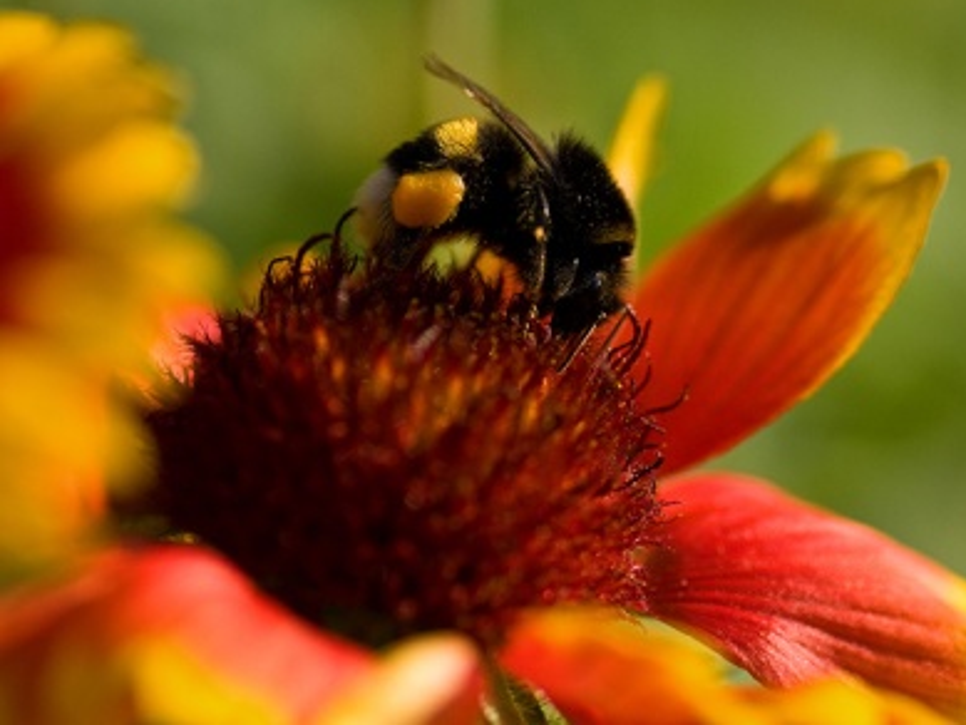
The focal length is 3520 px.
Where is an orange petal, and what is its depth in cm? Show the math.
Position in the image: (778, 291)
Edges: (659, 420), (902, 157)
Apparent span = √((902 − 659)² + (420 − 157)²) = 358 px
True span ≈ 2.0 cm
Distance from the camera = focal length × true span ÷ apparent span = 3520 × 2.0 ÷ 358 = 19.7 cm
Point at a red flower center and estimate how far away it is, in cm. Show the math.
Position in the image: (410, 453)
Edges: (152, 413), (654, 497)
Apparent span = √((654 − 152)² + (497 − 413)²) = 509 px
True span ≈ 2.5 cm
Distance from the camera = focal length × true span ÷ apparent span = 3520 × 2.5 ÷ 509 = 17.3 cm
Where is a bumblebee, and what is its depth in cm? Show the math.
Position in the image: (507, 207)
Edges: (391, 152), (627, 264)
Apparent span = √((627 − 391)² + (264 − 152)²) = 261 px
True span ≈ 1.3 cm
Distance from the camera = focal length × true span ÷ apparent span = 3520 × 1.3 ÷ 261 = 17.5 cm
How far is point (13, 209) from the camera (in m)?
0.143
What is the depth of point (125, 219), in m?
0.139
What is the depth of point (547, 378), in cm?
17.6
